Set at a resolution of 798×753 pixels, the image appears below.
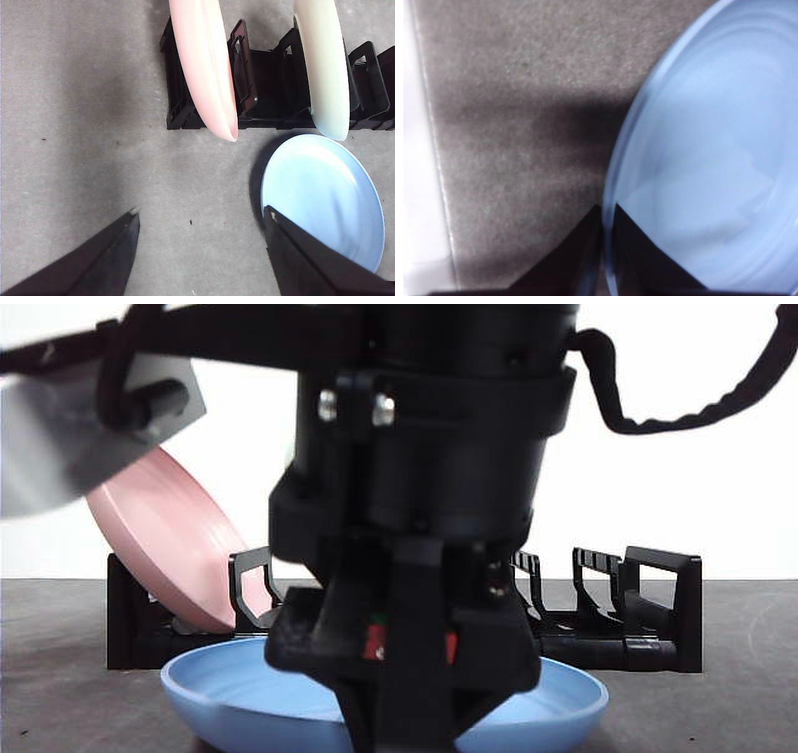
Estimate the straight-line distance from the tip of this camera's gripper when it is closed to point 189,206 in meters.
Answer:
0.21

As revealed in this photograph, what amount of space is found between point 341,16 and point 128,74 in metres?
0.42

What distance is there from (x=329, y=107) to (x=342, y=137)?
5.1 centimetres

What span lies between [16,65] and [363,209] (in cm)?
47.8

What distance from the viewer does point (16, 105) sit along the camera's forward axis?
0.961 feet

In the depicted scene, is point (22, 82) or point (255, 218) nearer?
point (22, 82)

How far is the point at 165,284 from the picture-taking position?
0.30m

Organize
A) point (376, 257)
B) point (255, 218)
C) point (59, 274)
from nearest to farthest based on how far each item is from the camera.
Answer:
1. point (59, 274)
2. point (255, 218)
3. point (376, 257)

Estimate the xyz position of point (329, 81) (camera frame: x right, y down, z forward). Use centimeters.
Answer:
(12.5, -6.6, 27.7)

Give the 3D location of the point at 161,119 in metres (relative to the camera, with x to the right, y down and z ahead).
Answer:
(-0.050, -0.036, 0.346)

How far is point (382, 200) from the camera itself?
1.450ft

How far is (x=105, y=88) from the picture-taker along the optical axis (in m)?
0.33

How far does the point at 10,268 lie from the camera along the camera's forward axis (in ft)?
0.84

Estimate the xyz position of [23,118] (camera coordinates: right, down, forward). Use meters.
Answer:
(-0.186, -0.031, 0.292)

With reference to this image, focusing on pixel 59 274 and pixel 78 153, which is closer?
pixel 59 274

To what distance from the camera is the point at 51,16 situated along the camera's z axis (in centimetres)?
33.1

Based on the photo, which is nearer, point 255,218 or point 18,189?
point 18,189

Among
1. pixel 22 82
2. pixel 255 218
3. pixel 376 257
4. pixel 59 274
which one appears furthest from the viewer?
pixel 376 257

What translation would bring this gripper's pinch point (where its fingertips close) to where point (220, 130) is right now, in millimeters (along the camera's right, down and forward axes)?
(17, -47, 142)

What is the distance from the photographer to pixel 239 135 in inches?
14.96

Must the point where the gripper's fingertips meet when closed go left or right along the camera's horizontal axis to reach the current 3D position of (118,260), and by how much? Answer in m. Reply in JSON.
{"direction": "left", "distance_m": 0.030}

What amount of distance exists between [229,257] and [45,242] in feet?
0.65

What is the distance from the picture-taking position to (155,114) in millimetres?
344

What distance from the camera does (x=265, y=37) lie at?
444mm

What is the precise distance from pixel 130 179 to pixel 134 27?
199 millimetres

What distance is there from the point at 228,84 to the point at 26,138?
214mm

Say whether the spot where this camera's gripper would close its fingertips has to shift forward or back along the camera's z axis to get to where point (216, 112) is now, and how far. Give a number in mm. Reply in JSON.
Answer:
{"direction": "forward", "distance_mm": 127}
